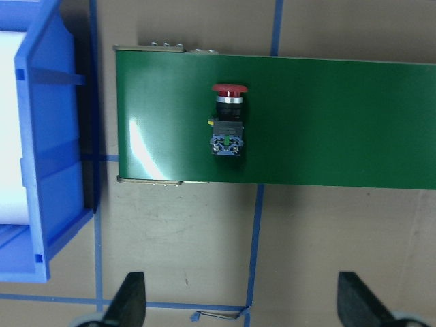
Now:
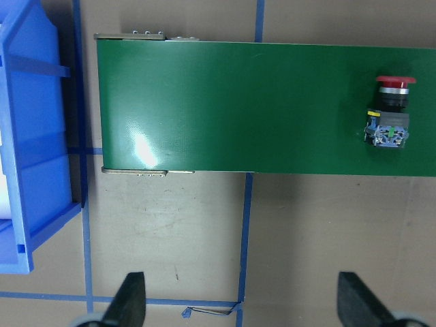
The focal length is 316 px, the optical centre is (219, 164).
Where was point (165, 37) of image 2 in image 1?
[184, 50]
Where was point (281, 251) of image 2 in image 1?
[289, 258]
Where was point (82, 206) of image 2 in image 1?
[94, 212]
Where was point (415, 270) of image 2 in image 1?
[420, 278]
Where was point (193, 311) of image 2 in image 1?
[201, 315]
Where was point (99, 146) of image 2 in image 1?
[113, 154]
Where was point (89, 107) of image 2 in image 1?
[103, 115]
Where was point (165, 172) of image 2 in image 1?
[180, 182]
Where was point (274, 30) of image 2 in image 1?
[289, 41]
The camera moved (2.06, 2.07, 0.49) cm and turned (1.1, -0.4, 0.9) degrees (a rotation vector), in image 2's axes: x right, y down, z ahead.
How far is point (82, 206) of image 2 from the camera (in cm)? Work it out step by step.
In image 1: (94, 212)
Lens distortion: small
Without the rotation = (94, 212) rotated by (-1.1, 0.4, -0.9) degrees = (97, 220)
Disparity in x = 97 - 82 = 15 px
Pixels from centre = 97 - 219 = -122 px
Depth = (focal length * move right - pixels from centre * move ahead) / disparity = (316 * 2.06 - (-122) * 0.49) / 15 = (650.96 - (-59.78)) / 15 = 710.74 / 15 = 47.4 cm
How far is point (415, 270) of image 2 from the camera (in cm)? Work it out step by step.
In image 1: (420, 278)
Lens distortion: small
Without the rotation = (420, 278) rotated by (-1.1, 0.4, -0.9) degrees = (426, 282)
Disparity in y = 282 - 270 = 12 px
Pixels from centre = 282 - 164 = 118 px
Depth = (focal length * move down - pixels from centre * move ahead) / disparity = (316 * 2.07 - 118 * 0.49) / 12 = (654.12 - 57.82) / 12 = 596.3 / 12 = 49.7 cm
